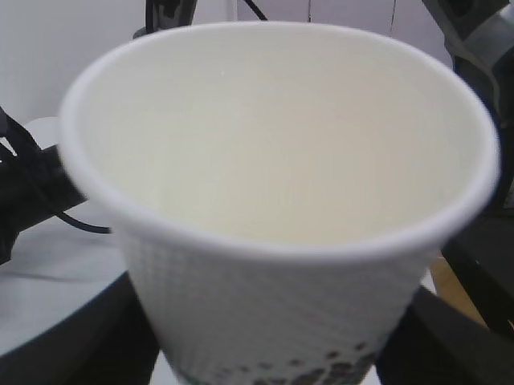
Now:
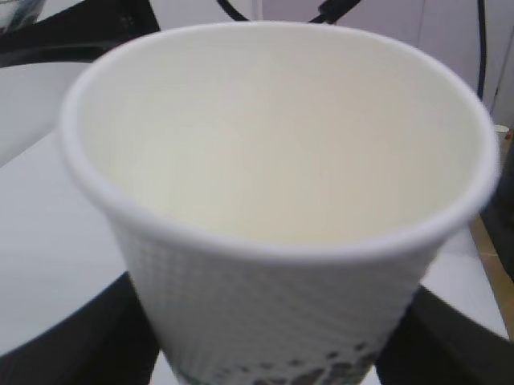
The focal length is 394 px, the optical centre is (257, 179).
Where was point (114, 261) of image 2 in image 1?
[65, 252]
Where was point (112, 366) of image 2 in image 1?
on the gripper
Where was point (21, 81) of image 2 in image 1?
out of view
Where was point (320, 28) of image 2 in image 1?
moved
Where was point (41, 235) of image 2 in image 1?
out of view
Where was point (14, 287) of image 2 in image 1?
out of view
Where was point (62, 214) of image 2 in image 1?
hidden
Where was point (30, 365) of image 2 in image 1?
on the gripper
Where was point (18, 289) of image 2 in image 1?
out of view
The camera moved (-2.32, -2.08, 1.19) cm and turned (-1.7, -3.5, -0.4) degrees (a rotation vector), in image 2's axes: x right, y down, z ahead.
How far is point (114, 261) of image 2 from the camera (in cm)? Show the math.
Match in image 1: (65, 252)
Lens distortion: small
Without the rotation = (65, 252) rotated by (1.7, 3.5, 0.4) degrees = (94, 237)
Disparity in y = 237 - 261 = -24 px
Pixels from centre = 237 - 179 = 58 px
Depth = (focal length * move down - pixels from centre * move ahead) / disparity = (394 * (-2.08) - 58 * 1.19) / (-24) = (-819.52 - 69.02) / (-24) = -888.54 / (-24) = 37.0 cm
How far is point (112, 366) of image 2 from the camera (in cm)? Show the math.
Match in image 1: it moves with the camera, so can't triangulate
Depth: about 7.6 cm
